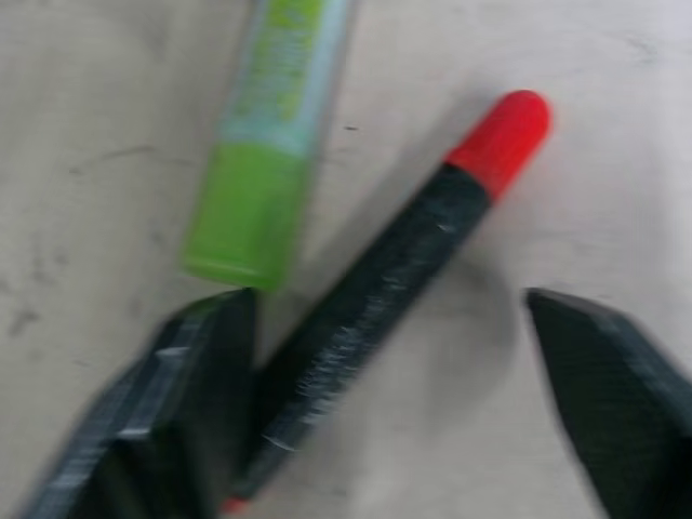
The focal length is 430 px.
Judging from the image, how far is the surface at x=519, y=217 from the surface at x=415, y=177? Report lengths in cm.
2.9 centimeters
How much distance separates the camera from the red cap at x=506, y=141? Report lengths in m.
0.105 meters
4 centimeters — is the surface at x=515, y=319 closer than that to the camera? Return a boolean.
False
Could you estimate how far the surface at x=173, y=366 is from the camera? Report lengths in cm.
6.3 centimeters
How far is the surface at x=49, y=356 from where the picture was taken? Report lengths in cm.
9.9 centimeters
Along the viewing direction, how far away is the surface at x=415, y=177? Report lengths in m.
0.113 meters
